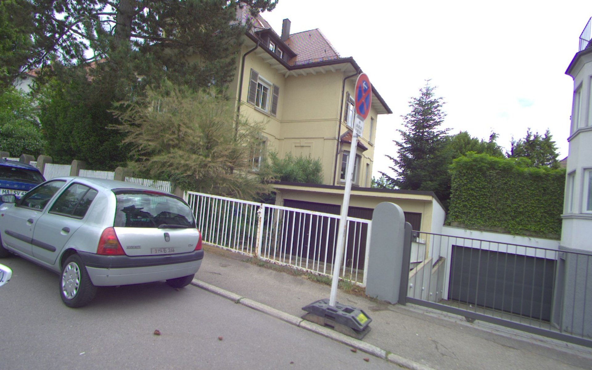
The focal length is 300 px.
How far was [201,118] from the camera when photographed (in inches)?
343

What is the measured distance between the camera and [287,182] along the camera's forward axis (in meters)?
14.4

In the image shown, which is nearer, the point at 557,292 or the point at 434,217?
the point at 434,217

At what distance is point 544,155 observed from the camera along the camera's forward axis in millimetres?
21028

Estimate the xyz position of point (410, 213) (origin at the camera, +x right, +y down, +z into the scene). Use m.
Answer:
(3.81, 0.67, 10.26)

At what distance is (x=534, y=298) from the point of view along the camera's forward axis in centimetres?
1249

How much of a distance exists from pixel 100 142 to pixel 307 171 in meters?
9.22

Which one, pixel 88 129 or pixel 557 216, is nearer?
pixel 88 129

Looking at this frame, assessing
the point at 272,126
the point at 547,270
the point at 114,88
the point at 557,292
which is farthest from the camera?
the point at 272,126

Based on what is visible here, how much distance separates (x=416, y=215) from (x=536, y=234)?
6.38 metres

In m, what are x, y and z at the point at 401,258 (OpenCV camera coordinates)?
(1.82, 1.09, 5.32)

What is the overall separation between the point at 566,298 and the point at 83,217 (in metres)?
13.7

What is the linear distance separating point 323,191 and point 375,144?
13.7m

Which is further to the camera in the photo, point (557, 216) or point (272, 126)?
point (272, 126)

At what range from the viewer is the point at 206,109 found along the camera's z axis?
8632 mm

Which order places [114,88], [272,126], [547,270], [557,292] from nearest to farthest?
[114,88], [557,292], [547,270], [272,126]

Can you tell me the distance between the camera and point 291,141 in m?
18.4

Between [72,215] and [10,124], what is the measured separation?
60.7 feet

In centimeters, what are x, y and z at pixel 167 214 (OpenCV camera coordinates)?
(-187, 30, 440)

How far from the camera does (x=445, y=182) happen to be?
801 inches

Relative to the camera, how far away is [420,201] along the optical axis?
9960mm

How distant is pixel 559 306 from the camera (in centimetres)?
1117

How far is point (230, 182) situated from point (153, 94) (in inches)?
125
